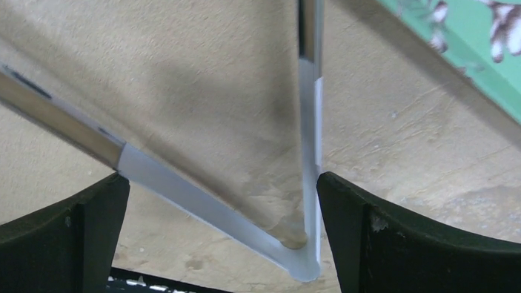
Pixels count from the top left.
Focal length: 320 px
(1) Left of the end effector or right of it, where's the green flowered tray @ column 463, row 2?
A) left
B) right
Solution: B)
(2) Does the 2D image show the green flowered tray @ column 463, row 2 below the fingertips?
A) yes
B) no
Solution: B)
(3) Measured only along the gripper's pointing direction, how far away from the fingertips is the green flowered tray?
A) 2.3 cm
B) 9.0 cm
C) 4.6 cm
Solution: C)
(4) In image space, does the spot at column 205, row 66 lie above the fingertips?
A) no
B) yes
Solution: B)
